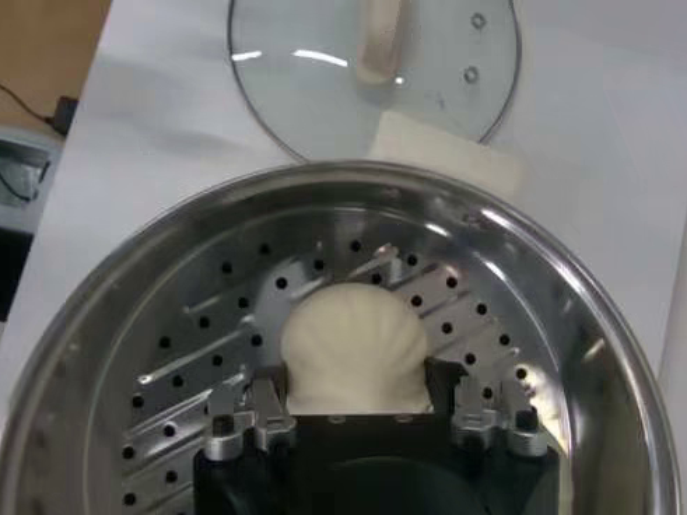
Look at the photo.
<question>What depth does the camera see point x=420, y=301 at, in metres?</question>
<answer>0.28 m.</answer>
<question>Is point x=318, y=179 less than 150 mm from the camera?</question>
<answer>No.</answer>
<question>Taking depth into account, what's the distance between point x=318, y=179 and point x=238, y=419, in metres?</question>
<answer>0.11 m.</answer>
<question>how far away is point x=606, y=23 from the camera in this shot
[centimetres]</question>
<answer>47 cm.</answer>
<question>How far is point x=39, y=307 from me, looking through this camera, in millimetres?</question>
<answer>400 mm.</answer>
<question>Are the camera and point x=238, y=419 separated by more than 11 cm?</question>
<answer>Yes.</answer>
